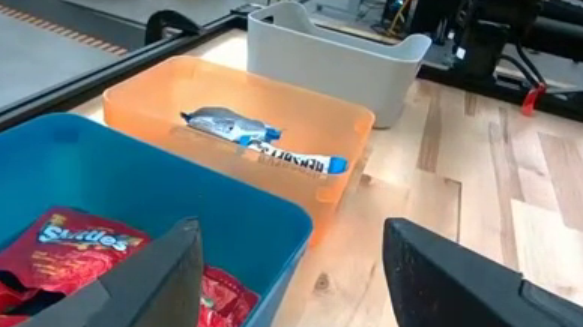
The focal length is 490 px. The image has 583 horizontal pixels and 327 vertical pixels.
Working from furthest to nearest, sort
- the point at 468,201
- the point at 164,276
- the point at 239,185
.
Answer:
the point at 468,201 → the point at 239,185 → the point at 164,276

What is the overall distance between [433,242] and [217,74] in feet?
1.176

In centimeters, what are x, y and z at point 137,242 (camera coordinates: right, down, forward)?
(-9.3, 4.7, 28.6)

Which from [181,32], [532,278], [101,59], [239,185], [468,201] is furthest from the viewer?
[101,59]

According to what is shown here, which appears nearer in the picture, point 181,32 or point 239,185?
point 239,185

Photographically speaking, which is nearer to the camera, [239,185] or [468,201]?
[239,185]

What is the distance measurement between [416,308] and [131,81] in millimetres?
319

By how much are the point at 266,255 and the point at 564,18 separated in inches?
36.33

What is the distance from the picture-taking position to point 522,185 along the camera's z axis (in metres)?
0.486

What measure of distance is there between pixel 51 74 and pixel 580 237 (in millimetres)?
2521

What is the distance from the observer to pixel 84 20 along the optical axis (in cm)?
318.1

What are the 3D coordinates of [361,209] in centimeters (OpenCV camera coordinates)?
(5.4, 3.6, 39.5)

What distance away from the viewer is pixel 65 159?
30.6 centimetres

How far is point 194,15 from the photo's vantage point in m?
3.568

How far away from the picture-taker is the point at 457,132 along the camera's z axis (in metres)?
0.565

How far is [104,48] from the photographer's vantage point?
9.207 feet

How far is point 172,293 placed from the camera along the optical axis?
3.00 inches

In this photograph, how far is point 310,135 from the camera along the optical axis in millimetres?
424

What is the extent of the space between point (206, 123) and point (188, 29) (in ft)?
0.905

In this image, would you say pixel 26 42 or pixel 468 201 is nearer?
pixel 468 201

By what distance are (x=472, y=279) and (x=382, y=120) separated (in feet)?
1.510

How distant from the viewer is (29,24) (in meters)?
2.917

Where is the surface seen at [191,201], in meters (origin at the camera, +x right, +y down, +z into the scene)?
(-0.060, 0.023, 0.286)
